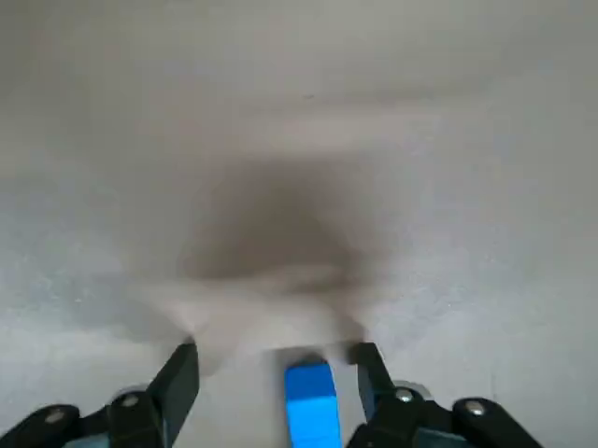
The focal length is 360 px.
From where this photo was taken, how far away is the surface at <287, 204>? Around 13.3 cm.
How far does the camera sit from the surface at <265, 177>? 13.0 cm from the camera.
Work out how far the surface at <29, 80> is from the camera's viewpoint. 11.7 cm.
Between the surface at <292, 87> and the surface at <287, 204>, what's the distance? Best guess: 4.1 cm.
